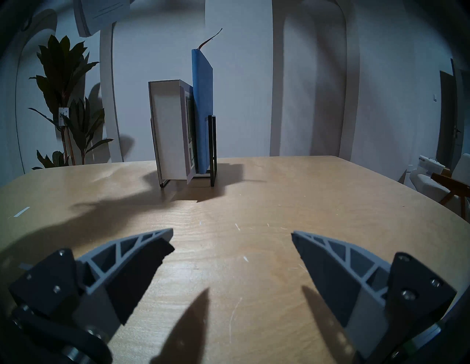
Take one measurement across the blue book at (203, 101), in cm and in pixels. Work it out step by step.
Physical span ~ 21.0 cm
Endpoints: (201, 52), (206, 171)
Span in the image = sqrt((206 - 201)**2 + (171 - 52)**2) = 119 px
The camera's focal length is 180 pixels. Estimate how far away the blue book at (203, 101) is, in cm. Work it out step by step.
Distance from the camera = focal length * physical span / span in the image = 180 * 21.0 / 119 = 31.8 cm
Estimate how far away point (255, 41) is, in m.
1.181
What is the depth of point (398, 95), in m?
1.390
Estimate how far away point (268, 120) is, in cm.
138.0
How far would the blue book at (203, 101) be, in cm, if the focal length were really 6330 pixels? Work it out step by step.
Distance from the camera = focal length * physical span / span in the image = 6330 * 21.0 / 119 = 1117.1 cm
